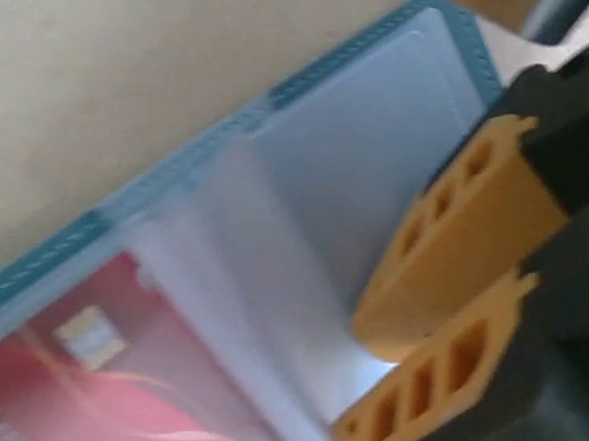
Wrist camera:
### Which one is deeper in the image, point column 112, row 290 or point column 484, row 12?
It's point column 112, row 290.

### What is the distance between the camera and point column 352, row 297?
Around 15.1 cm.

### What's the distance from my viewpoint to point column 229, row 64?
Estimated at 14.0 cm.

### I want the one farther from the camera, point column 92, row 349 or point column 338, row 5.
Looks like point column 338, row 5.

### Report the depth value at point column 527, row 247.
Roughly 12.2 cm.

### what's the real distance point column 352, row 297 to point column 229, row 64
The distance is about 5.9 cm.

### How much distance lies between point column 527, row 247 and point column 92, row 349, point to point?
It comes to 8.5 cm.

